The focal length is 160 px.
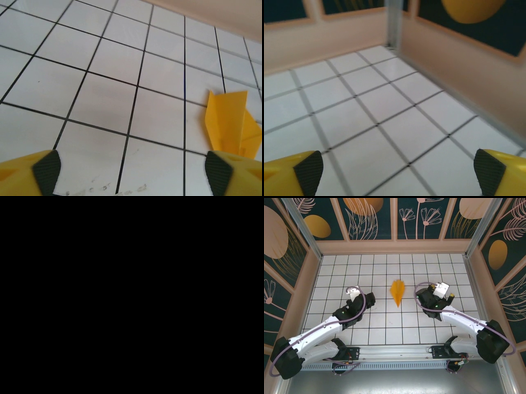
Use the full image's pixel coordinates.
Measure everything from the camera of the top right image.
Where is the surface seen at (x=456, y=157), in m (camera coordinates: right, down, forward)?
(0.109, 0.101, 0.283)

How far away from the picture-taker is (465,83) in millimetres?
433

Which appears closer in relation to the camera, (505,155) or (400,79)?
(505,155)

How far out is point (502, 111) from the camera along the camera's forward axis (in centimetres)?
37.2

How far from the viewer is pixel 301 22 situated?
1.416 feet

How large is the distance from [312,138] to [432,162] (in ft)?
0.72

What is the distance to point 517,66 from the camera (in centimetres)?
33.1

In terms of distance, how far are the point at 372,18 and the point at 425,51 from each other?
0.696ft

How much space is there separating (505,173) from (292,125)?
350 millimetres

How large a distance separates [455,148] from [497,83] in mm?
193

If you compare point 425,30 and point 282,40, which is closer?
point 282,40

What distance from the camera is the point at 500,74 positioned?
0.36 meters

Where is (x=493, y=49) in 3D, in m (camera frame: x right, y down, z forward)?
(0.221, -0.112, 0.359)

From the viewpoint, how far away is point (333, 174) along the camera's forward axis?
0.25m

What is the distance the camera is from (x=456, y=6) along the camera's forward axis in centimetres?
39.7

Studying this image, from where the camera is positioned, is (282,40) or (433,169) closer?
(433,169)

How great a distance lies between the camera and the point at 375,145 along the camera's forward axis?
0.29 meters
